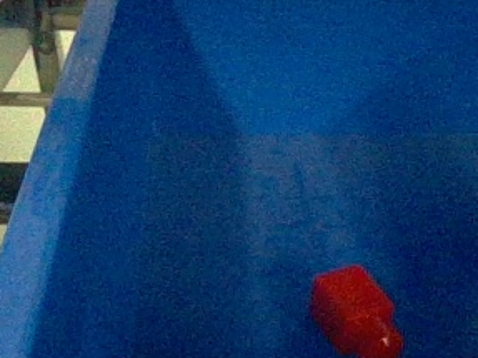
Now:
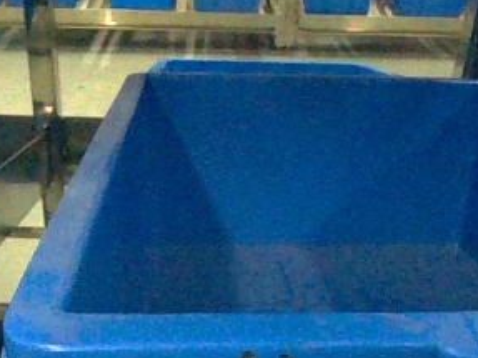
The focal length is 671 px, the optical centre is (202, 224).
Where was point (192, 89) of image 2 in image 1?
out of view
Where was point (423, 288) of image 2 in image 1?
[459, 201]
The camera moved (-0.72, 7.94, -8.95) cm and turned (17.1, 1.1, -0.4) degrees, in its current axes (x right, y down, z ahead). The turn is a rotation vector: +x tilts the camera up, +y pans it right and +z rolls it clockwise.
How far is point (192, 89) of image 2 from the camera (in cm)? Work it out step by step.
In image 1: out of view, so can't triangulate
Depth by eye ≈ 63.3 cm
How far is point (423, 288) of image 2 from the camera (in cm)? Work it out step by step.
In image 1: (459, 201)
Lens distortion: small
Corrected for the turn = (459, 201) rotated by (-17.1, -1.1, 0.4) degrees = (453, 407)
Shift in y = 407 - 288 = 119 px
Pixels from centre = 407 - 224 = 183 px
Depth = (focal length · move down - pixels from centre · move ahead) / shift = (671 · 7.94 - 183 · (-8.95)) / 119 = (5327.74 - (-1637.85)) / 119 = 6965.59 / 119 = 58.5 cm
